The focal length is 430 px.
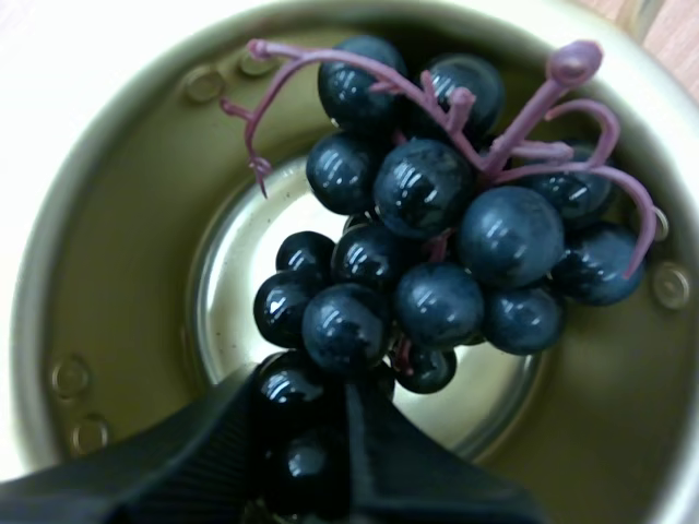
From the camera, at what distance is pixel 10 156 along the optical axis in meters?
0.17

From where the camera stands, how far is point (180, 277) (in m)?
0.14

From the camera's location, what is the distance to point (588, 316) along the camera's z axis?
0.388 feet

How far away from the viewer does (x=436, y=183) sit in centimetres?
8.3

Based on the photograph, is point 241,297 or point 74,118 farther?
point 241,297

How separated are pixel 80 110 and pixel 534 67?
97 millimetres

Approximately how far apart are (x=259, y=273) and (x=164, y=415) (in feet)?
0.18

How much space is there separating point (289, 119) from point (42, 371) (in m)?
0.09

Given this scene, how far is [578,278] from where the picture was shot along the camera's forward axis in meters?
0.09

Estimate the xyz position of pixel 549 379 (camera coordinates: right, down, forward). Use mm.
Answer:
(64, 37, 137)

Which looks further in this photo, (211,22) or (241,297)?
(241,297)

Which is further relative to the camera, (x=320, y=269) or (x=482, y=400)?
(x=482, y=400)

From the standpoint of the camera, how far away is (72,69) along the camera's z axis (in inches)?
6.50

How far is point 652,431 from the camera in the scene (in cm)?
9.2

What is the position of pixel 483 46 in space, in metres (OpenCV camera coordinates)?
(0.028, -0.046, 0.088)

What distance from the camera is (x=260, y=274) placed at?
15.4 cm

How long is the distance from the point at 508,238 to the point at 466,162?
0.76 inches
